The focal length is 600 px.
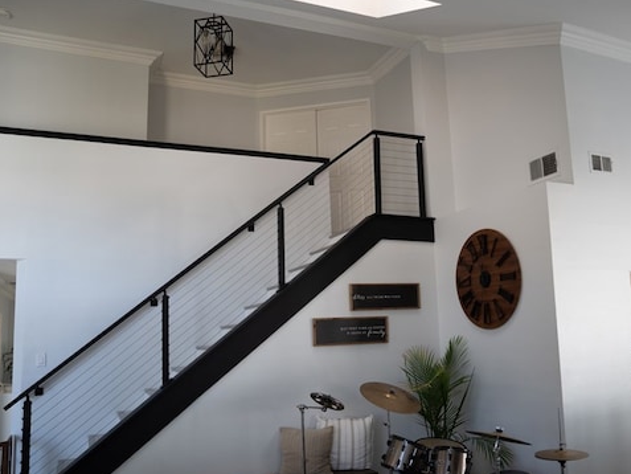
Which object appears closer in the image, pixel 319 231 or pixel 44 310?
pixel 44 310

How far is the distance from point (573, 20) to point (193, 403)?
4.79 m

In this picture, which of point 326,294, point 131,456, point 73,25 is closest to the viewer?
point 131,456

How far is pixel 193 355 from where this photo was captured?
6.25m

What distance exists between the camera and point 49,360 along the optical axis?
5.91 m

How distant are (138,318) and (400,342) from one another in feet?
8.71

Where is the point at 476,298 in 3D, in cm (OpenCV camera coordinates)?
(155, 59, 563)

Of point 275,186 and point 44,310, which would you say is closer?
point 44,310

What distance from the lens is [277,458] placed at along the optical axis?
17.1ft

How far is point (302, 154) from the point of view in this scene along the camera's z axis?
27.9 feet

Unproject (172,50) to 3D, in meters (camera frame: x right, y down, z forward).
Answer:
(-1.77, -2.31, 7.59)

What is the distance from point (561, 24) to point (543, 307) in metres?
2.65

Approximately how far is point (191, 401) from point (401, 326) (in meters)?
2.17

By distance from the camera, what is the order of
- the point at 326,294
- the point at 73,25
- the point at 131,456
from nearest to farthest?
the point at 131,456
the point at 326,294
the point at 73,25

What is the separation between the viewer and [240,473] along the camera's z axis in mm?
5099

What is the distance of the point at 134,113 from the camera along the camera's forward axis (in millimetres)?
7458

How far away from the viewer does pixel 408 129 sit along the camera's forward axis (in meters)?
7.06

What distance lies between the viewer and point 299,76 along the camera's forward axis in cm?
835

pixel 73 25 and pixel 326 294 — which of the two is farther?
pixel 73 25

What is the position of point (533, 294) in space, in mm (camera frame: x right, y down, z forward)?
(1880, 495, 5017)

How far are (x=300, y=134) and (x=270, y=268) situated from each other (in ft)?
8.46

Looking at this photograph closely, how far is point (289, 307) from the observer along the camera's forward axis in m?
5.50

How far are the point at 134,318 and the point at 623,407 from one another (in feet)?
15.3
